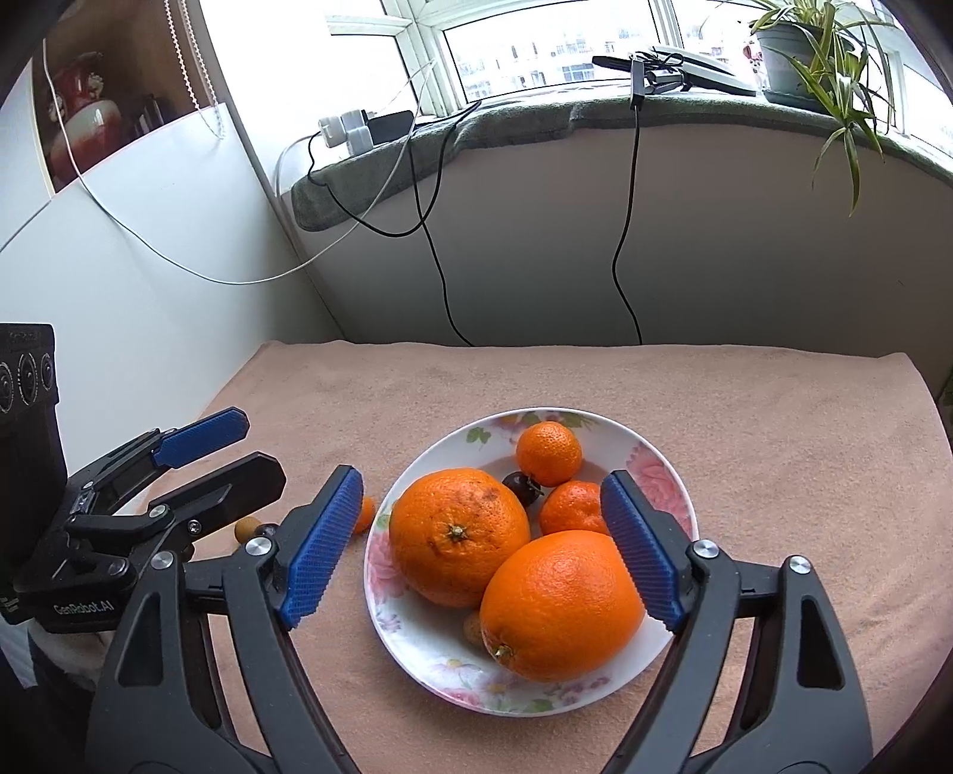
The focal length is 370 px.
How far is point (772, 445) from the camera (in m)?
0.183
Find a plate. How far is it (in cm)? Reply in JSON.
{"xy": [418, 633], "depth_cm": 15.3}
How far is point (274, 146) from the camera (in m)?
0.441
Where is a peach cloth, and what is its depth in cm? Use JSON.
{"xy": [746, 439], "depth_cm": 19.4}
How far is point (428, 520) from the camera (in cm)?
15.8
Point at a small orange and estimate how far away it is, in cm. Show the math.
Location: (547, 447)
Edges: (520, 468), (577, 439)
Size in the image = sqrt((577 - 520)^2 + (468 - 439)^2) = 64 px
True size: about 3.5 cm
Distance from the camera = focal length * true size / size in the image = 370 * 3.5 / 64 = 20.2 cm
